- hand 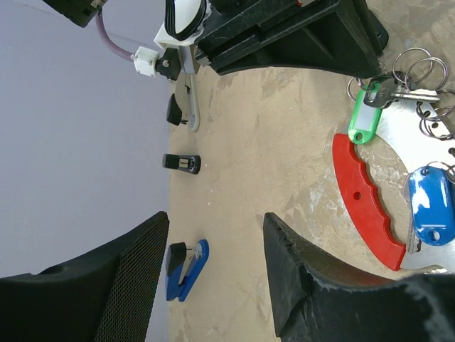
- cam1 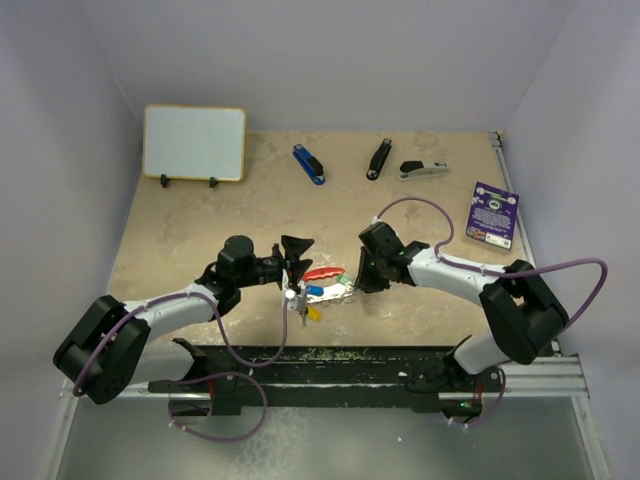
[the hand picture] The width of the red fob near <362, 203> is 27 mm.
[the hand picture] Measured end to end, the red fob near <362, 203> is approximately 116 mm.
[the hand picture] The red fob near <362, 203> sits 214 mm from the camera.
